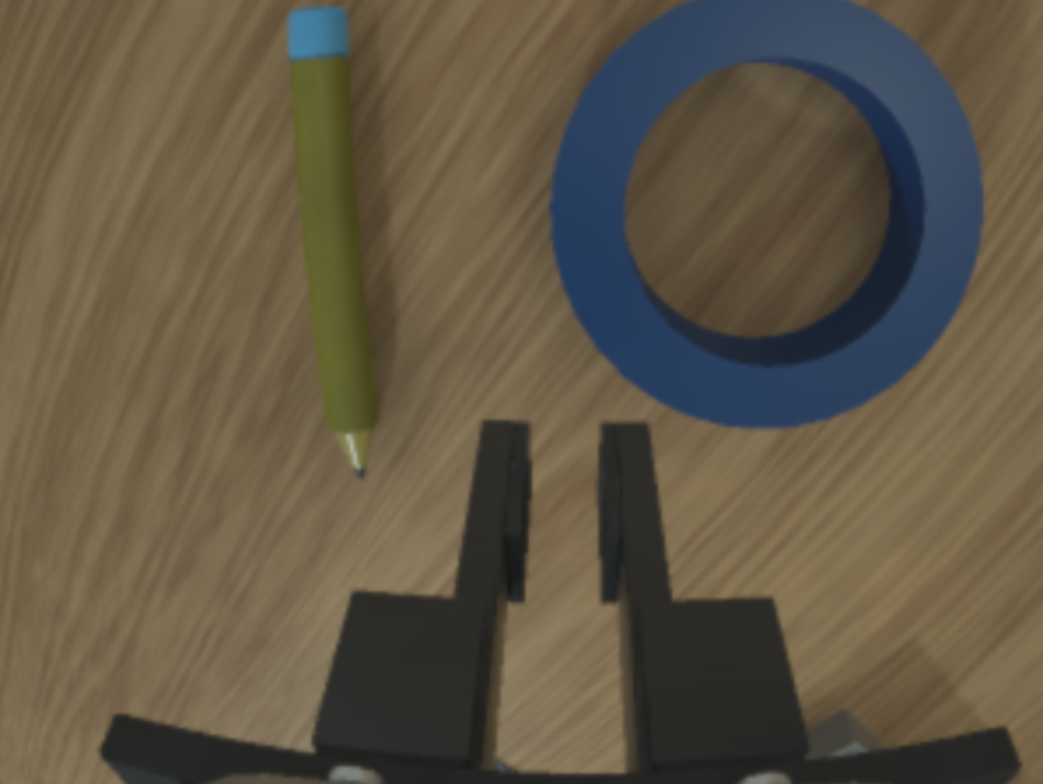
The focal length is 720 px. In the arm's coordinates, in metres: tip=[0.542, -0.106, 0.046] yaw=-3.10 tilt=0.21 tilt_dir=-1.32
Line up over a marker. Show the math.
Marker: at (330, 225)
Spot straight below the gripper: (581, 307)
Error right in the picture ≈ -0.065 m
Error up in the picture ≈ 0.025 m
Picture right, in the arm's axes = (cos(yaw), sin(yaw)) = (cos(-3.10), sin(-3.10)) = (-0.999, -0.042)
Picture up, in the arm's axes = (-sin(yaw), cos(yaw)) = (0.042, -0.999)
Move = error right × picture right + error up × picture up = -0.065 × (-0.999, -0.042) + 0.025 × (0.042, -0.999) = (0.066, -0.022) m
New position = tip + move = (0.542, -0.106) + (0.066, -0.022) = (0.608, -0.128) m
Length of the move = √(0.066² + (-0.022)²) = 0.070 m
Already lined up (within 0.02 m)? 0.070 ≥ 0.02, so no
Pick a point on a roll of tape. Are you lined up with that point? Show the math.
Roll of tape: at (904, 260)
Spot straight below the gripper: (581, 307)
Error right in the picture ≈ 0.085 m
Error up in the picture ≈ 0.020 m
Picture right, in the arm's axes = (cos(yaw), sin(yaw)) = (cos(-3.10), sin(-3.10)) = (-0.999, -0.042)
Picture up, in the arm's axes = (-sin(yaw), cos(yaw)) = (0.042, -0.999)
Move = error right × picture right + error up × picture up = 0.085 × (-0.999, -0.042) + 0.020 × (0.042, -0.999) = (-0.084, -0.024) m
New position = tip + move = (0.542, -0.106) + (-0.084, -0.024) = (0.458, -0.130) m
Length of the move = √((-0.084)² + (-0.024)²) = 0.087 m
Lined up (within 0.02 m)? 0.087 ≥ 0.02, so no
